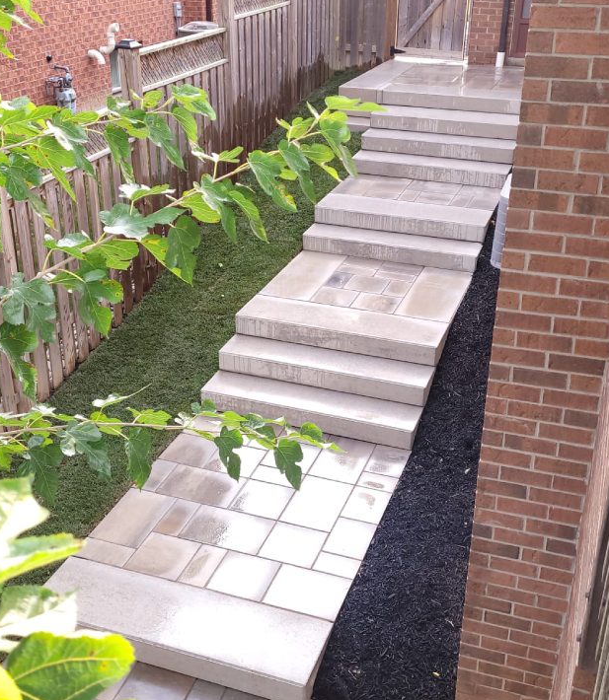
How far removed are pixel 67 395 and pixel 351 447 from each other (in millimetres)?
2119

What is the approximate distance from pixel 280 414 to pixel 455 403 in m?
1.26

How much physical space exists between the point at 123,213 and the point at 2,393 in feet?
12.5

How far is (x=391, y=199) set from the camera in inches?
319

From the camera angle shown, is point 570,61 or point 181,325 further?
point 181,325

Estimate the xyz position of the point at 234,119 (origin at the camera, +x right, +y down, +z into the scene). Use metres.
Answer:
(-0.74, -2.43, 8.87)

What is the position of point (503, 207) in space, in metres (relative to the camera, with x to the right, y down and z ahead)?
(1.62, -1.16, 6.85)

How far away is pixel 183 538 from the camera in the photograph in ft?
16.6

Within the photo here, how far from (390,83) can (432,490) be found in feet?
20.8

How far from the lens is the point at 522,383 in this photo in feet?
10.4

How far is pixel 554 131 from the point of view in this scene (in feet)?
9.26

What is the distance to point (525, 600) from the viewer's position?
11.6ft

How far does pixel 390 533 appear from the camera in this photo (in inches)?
198

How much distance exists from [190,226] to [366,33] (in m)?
10.8

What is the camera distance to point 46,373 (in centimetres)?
605

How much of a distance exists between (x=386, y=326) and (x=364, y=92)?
440 centimetres

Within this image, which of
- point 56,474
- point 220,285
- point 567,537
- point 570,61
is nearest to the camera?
point 56,474

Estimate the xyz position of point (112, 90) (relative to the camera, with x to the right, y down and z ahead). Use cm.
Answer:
(-286, -387, 1249)

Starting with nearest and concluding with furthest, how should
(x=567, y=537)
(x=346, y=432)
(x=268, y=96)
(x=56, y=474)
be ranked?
(x=56, y=474), (x=567, y=537), (x=346, y=432), (x=268, y=96)

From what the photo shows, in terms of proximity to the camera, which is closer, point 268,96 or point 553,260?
point 553,260

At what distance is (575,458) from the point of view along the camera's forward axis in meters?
3.21

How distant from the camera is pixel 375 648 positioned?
4268mm
